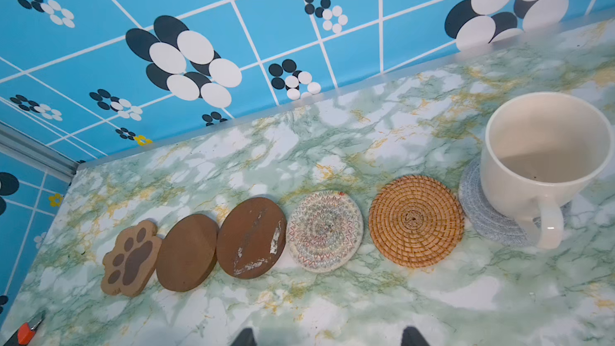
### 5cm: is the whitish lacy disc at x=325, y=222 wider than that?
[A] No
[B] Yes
B

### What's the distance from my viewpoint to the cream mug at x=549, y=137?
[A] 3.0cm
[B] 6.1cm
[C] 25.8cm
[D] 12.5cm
C

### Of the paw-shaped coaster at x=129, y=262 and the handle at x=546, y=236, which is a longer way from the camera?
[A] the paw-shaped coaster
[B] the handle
A

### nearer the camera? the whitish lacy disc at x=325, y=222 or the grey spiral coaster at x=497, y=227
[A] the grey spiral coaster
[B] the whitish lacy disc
A

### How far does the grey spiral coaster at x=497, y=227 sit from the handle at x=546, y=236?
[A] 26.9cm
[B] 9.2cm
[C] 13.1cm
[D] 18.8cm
B

